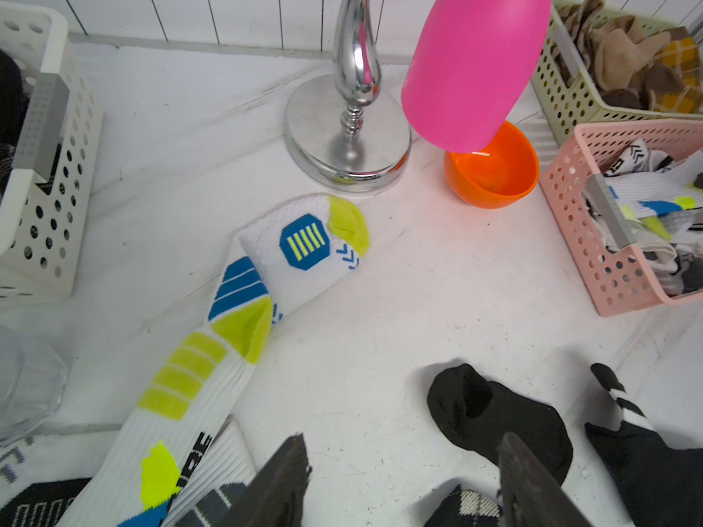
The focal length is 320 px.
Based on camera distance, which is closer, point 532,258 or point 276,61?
point 532,258

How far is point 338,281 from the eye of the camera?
317mm

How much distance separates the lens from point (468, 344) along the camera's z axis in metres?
0.310

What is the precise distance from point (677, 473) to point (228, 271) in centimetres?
44.8

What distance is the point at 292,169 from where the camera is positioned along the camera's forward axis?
1.165ft

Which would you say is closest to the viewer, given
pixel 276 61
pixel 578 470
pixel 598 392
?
pixel 578 470

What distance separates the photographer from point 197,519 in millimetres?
225

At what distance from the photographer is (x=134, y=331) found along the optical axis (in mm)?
278

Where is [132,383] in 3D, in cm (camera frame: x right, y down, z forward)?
(-16.5, 8.7, 26.5)

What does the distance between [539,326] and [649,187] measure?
21.4cm

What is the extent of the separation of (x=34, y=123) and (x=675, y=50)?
80.0 centimetres

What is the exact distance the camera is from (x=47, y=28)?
0.290 m

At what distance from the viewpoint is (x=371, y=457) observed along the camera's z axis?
0.860 ft

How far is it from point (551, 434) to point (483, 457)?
0.077 m

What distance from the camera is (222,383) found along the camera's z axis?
256mm

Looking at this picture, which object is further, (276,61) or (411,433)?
(276,61)

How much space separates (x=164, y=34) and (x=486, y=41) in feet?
1.380

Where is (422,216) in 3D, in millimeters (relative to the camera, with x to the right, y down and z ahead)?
(84, -50, 357)

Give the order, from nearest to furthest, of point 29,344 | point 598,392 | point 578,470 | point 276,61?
1. point 29,344
2. point 578,470
3. point 598,392
4. point 276,61

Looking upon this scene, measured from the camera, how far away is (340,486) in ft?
0.828

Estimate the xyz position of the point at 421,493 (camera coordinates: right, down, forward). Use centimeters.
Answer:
(5.9, 18.1, 25.7)

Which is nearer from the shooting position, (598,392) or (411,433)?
(411,433)

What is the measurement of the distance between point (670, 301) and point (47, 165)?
1.691 ft
